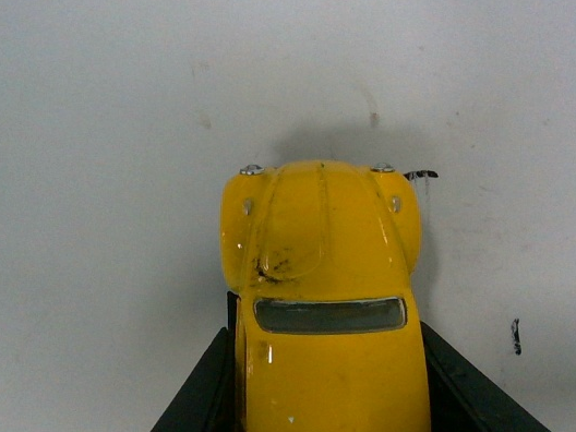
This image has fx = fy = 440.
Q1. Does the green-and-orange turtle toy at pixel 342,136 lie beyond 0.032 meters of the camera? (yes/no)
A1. not in frame

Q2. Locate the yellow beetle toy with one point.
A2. 325,332

